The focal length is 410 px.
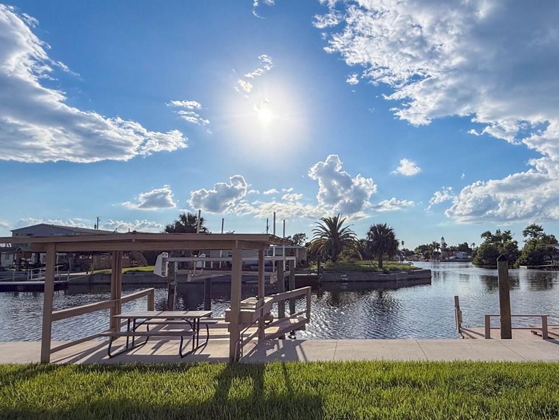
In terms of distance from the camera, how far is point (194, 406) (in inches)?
215

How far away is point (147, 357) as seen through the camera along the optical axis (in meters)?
8.96

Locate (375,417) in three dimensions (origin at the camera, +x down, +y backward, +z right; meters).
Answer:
(2.48, -4.65, 1.15)

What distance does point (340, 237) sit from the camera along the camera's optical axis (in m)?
60.9

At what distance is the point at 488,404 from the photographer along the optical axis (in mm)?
4822

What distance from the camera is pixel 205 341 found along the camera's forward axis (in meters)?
10.3

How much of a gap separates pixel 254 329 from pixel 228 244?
3487 millimetres

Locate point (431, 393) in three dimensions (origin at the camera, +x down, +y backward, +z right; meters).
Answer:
(2.59, -5.36, 2.13)

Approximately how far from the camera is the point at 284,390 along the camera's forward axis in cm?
592

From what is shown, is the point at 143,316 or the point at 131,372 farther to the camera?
the point at 143,316

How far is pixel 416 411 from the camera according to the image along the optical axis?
186 inches

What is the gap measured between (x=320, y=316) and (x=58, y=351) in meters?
17.1

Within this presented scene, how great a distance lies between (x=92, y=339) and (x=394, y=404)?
8246 millimetres

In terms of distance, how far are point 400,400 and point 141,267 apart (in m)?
66.5

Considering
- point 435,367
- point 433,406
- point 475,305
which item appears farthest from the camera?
point 475,305

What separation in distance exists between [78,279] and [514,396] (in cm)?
4953

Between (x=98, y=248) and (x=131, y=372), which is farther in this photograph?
(x=98, y=248)

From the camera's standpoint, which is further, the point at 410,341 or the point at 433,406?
the point at 410,341

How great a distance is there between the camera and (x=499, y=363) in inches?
275

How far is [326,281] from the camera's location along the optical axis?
1936 inches

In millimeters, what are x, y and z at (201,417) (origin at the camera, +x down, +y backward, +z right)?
(2509, -5034, -894)

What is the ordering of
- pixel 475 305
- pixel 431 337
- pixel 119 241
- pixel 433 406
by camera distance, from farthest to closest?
pixel 475 305 → pixel 431 337 → pixel 119 241 → pixel 433 406

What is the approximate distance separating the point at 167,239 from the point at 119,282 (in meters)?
3.84
